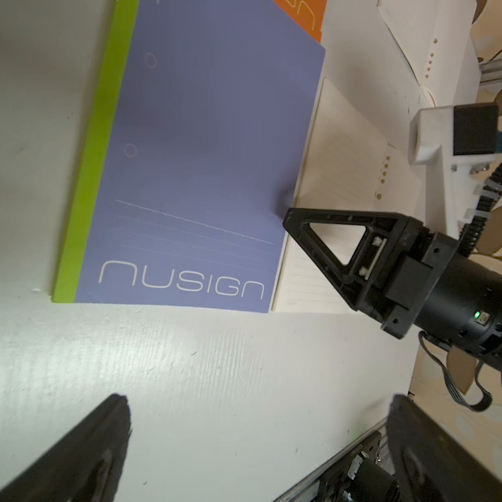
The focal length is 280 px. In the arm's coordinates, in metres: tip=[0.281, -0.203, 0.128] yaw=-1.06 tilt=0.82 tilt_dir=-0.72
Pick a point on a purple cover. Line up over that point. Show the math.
Purple cover: at (208, 138)
Where the gripper would land: (129, 308)
Gap right in the picture: about 0.061 m
Gap up in the picture: about 0.098 m
Picture right, in the arm's axes = (cos(yaw), sin(yaw)) = (cos(-1.06), sin(-1.06)) = (0.489, -0.872)
Picture up, in the arm's axes = (-sin(yaw), cos(yaw)) = (0.872, 0.489)
Move = gap right * picture right + gap up * picture up = 0.061 * (0.489, -0.872) + 0.098 * (0.872, 0.489) = (0.115, -0.005) m
Goal = tip + move = (0.281, -0.203) + (0.115, -0.005) = (0.396, -0.208) m
Distance to move = sqrt(0.115^2 + (-0.005)^2) = 0.115 m
Lined up before the move (within 0.02 m)? 0.115 >= 0.02, so no
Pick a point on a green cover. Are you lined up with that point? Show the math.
Green cover: at (122, 26)
Where the gripper would land: (129, 308)
Gap right in the picture: about 0.009 m (measured parallel to the ground, though from here the point appears left of the landing spot)
Gap up in the picture: about 0.144 m
Picture right, in the arm's axes = (cos(yaw), sin(yaw)) = (cos(-1.06), sin(-1.06)) = (0.489, -0.872)
Picture up, in the arm's axes = (-sin(yaw), cos(yaw)) = (0.872, 0.489)
Move = gap right * picture right + gap up * picture up = 0.009 * (0.489, -0.872) + 0.144 * (0.872, 0.489) = (0.130, 0.063) m
Goal = tip + move = (0.281, -0.203) + (0.130, 0.063) = (0.411, -0.140) m
Distance to move = sqrt(0.130^2 + 0.063^2) = 0.144 m
Lined up (within 0.02 m)? 0.144 >= 0.02, so no
